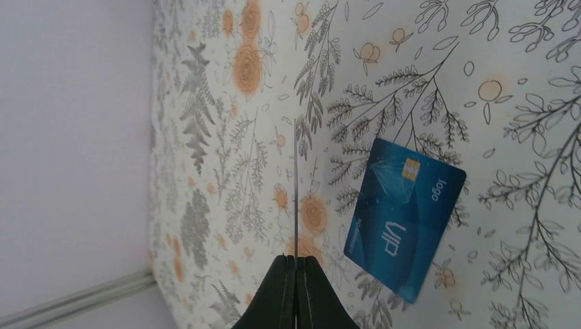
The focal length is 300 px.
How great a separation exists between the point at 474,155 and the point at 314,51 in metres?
0.121

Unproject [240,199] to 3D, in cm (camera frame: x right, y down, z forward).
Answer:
(-5.3, 3.7, 30.5)

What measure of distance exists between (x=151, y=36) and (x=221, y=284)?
370 millimetres

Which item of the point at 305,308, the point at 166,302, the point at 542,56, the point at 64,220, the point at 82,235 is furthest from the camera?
the point at 166,302

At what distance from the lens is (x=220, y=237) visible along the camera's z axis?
348 millimetres

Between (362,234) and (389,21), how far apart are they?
0.418 feet

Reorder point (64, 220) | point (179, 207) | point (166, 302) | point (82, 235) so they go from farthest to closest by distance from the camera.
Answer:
point (166, 302)
point (82, 235)
point (64, 220)
point (179, 207)

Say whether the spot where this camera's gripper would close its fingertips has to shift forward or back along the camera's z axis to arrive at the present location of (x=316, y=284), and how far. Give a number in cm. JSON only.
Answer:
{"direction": "back", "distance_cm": 2.5}

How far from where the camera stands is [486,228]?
0.451ft

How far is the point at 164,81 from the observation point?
428 millimetres

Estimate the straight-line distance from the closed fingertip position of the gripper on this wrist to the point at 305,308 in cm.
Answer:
3.2

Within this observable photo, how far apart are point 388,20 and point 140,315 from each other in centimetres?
64.7

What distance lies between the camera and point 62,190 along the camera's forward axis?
0.462 metres

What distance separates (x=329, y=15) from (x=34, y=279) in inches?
24.61

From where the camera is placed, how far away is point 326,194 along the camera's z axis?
0.696 feet

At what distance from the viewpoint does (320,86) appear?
20.4 cm

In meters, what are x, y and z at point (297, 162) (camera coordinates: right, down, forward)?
(0.004, -0.001, 0.232)

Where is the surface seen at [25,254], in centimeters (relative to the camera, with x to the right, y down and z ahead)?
(-42.8, 14.6, 47.1)

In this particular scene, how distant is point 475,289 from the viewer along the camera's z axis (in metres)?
0.144

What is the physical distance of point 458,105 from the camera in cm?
14.0

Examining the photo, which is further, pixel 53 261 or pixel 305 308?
pixel 53 261

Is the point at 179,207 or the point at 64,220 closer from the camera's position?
the point at 179,207

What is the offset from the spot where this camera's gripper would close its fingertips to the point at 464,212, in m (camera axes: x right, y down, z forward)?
(0.082, -0.011, 0.048)

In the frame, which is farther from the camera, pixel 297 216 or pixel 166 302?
pixel 166 302

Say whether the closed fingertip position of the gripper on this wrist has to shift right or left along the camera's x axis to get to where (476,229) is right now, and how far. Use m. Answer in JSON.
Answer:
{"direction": "right", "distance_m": 0.086}

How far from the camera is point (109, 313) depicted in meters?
0.556

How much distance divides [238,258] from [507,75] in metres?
0.284
